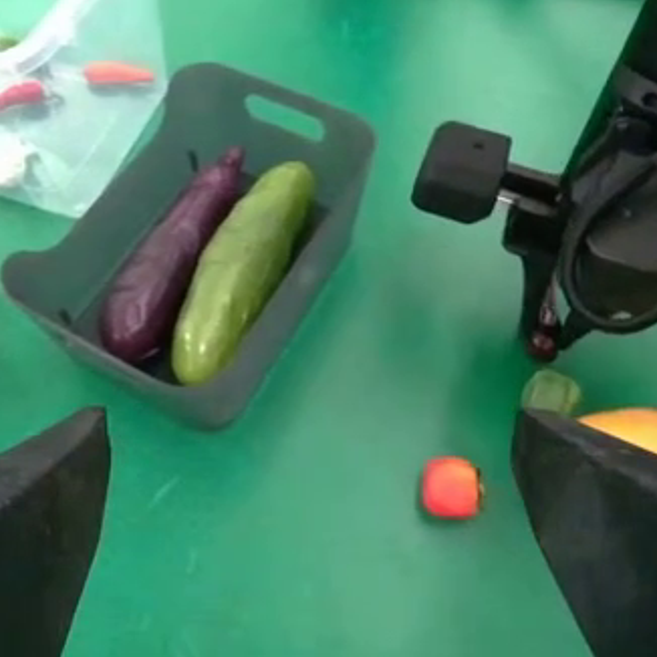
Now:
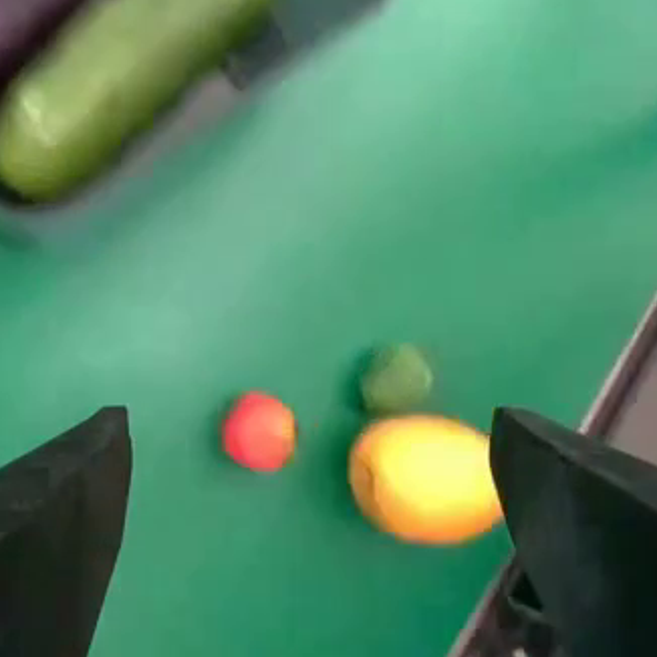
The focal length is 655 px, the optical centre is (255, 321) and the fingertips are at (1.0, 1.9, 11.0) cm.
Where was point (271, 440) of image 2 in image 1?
[459, 485]
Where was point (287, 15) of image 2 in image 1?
[323, 195]
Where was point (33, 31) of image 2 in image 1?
[175, 288]
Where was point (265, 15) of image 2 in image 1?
[313, 203]
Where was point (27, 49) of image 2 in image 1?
[177, 301]
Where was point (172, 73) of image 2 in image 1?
[264, 269]
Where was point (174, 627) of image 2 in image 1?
out of view
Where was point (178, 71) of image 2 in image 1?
[267, 266]
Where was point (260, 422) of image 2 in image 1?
[444, 477]
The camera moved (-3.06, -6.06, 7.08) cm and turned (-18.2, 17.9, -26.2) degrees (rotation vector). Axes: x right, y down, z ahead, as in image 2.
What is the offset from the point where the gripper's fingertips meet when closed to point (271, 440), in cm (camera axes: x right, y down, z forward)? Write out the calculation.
Match in image 1: (459, 485)
Lens distortion: small
With the camera's turn undone = (459, 485) rotated by (18.2, -17.9, 26.2) degrees = (209, 300)
Disparity in y = 300 - 440 = -140 px
Pixels from centre = 300 - 321 = -21 px
Depth = (focal length * move down - pixels from centre * move ahead) / disparity = (655 * (-6.06) - (-21) * 7.08) / (-140) = (-3969.3 - (-148.68)) / (-140) = -3820.62 / (-140) = 27.3 cm
Right of the camera = (x - centre x) * depth / focal length = (271 - 255) * 27.3 / 655 = 0.7 cm
Down from the camera = (y - centre y) * depth / focal length = (440 - 321) * 27.3 / 655 = 5.0 cm
Offset = (right, down, depth) - fingertips = (0.7, 5.0, 27.3) - (1.0, 1.9, 11.0) = (-0.3, 3.1, 16.3) cm
If I closed now, would that point be between the fingertips? no
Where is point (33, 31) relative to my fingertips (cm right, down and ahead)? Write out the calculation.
Match in image 1: (175, 288)
Lens distortion: small
With the camera's turn undone = (175, 288) rotated by (18.2, -17.9, 26.2) degrees = (22, -30)
Disparity in y = -30 - 31 = -61 px
Pixels from centre = -30 - 321 = -351 px
Depth = (focal length * move down - pixels from centre * move ahead) / disparity = (655 * (-6.06) - (-351) * 7.08) / (-61) = (-3969.3 - (-2485.08)) / (-61) = -1484.22 / (-61) = 24.3 cm
Right of the camera ≈ -8.3 cm
Down from the camera ≈ -10.9 cm
Offset = (right, down, depth) - fingertips = (-8.3, -10.9, 24.3) - (1.0, 1.9, 11.0) = (-9.3, -12.8, 13.3) cm
If I closed now, would that point be between the fingertips? no
